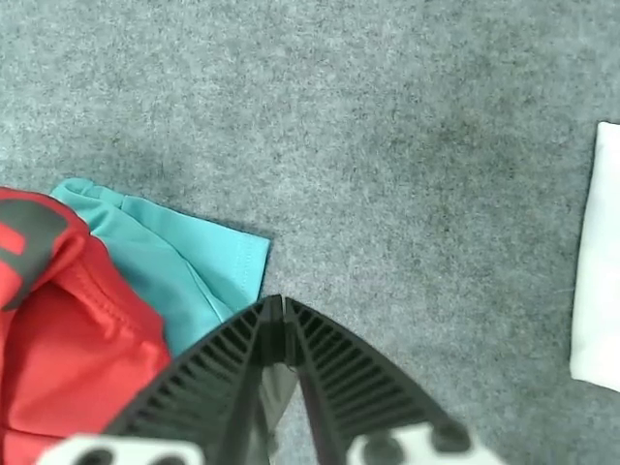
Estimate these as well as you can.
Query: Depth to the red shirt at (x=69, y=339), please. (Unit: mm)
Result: around 183 millimetres
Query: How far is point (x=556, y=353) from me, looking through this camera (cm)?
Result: around 25.4 centimetres
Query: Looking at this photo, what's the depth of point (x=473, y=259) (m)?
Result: around 0.258 metres
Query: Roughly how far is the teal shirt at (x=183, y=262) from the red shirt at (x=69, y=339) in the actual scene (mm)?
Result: around 77 millimetres
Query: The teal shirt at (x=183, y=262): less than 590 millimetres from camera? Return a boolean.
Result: true
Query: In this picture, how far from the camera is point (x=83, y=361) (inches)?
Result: around 7.3 inches
